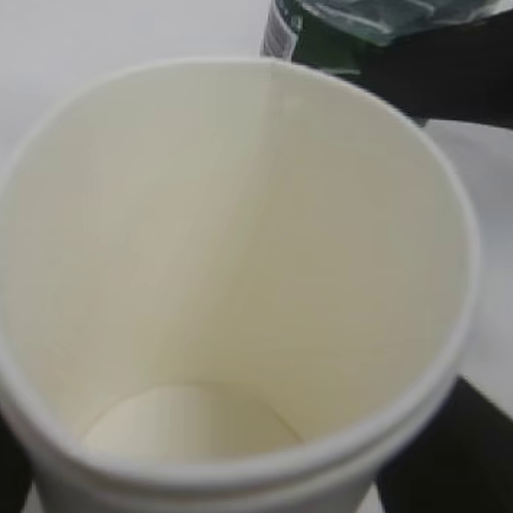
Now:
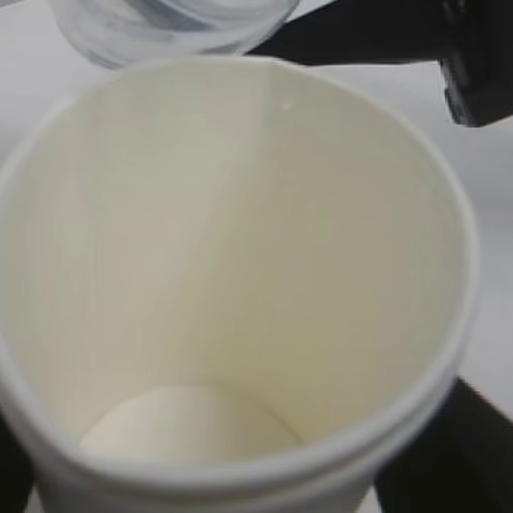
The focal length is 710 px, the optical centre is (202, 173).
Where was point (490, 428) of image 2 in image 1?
on the gripper
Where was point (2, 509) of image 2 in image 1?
on the gripper
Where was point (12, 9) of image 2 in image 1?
out of view
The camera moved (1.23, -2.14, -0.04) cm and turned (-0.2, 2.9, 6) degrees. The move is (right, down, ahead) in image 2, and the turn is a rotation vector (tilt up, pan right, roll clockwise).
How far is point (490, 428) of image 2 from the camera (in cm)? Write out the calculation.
In image 1: it moves with the camera, so can't triangulate
Depth: about 8.8 cm
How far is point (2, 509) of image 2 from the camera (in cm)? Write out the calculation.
In image 1: it moves with the camera, so can't triangulate
Depth: about 9.8 cm
